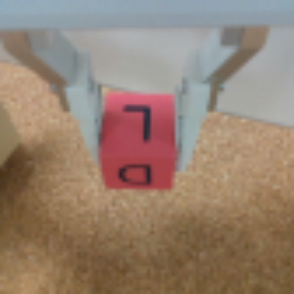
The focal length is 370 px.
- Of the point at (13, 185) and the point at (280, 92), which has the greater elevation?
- the point at (280, 92)
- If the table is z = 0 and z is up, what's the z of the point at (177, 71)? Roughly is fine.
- ~25 mm
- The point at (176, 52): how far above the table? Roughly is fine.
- ~43 mm
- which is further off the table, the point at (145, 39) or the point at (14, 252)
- the point at (145, 39)
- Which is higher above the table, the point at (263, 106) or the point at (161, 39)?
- the point at (161, 39)
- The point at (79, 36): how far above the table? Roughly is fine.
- ~37 mm
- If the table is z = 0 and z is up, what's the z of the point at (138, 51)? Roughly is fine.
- ~38 mm
